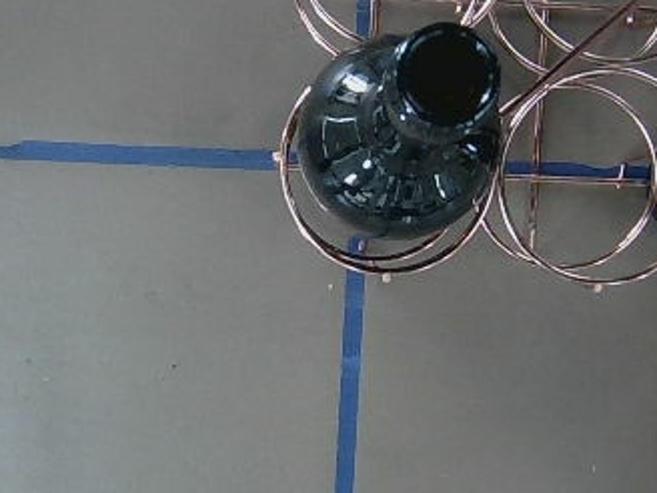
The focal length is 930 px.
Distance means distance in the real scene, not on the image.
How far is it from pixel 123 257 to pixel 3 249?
0.202ft

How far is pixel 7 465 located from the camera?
48.8cm

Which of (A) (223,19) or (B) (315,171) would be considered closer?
(B) (315,171)

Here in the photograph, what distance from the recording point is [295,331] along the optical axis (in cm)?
48.5

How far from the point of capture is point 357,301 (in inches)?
19.07

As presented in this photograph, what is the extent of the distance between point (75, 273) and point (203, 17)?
0.147m

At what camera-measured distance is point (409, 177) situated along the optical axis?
0.299m

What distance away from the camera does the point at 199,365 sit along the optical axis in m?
0.486

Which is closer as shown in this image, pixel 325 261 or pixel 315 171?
pixel 315 171

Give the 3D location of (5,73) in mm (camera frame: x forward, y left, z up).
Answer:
(472, 164, 88)

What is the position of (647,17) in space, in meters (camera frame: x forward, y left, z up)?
(0.475, -0.164, 0.117)

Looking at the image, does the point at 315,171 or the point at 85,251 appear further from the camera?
the point at 85,251

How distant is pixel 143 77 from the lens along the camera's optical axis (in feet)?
1.552

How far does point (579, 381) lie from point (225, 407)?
189 millimetres

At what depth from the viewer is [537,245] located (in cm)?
48.4

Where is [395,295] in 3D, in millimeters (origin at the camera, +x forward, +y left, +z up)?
(485, -35, -26)

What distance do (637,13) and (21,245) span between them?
339 millimetres

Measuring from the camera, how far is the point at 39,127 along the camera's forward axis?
474 mm

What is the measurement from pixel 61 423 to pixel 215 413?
81 mm

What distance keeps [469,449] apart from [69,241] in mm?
237

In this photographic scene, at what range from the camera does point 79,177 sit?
0.476 metres
